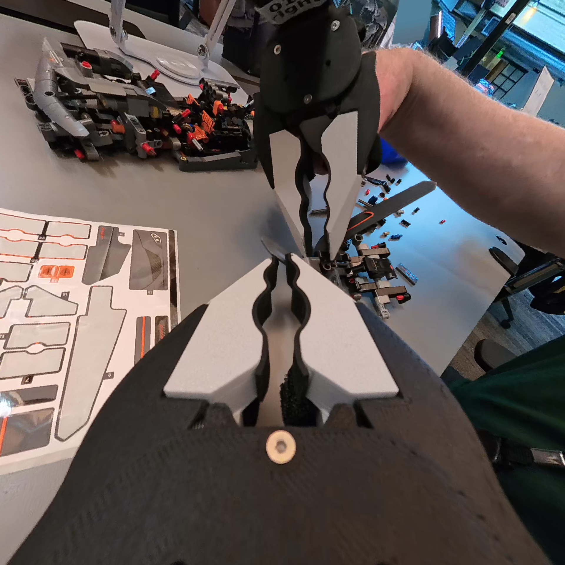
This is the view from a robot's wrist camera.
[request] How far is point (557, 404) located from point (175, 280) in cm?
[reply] 30.1
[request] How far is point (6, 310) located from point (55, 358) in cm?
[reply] 3.8
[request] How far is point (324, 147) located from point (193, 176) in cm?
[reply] 15.0
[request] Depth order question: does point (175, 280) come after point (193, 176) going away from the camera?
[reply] No.
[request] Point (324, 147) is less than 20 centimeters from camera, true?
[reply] Yes.
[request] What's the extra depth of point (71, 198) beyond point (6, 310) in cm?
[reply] 5.2
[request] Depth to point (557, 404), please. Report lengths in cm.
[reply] 17.8
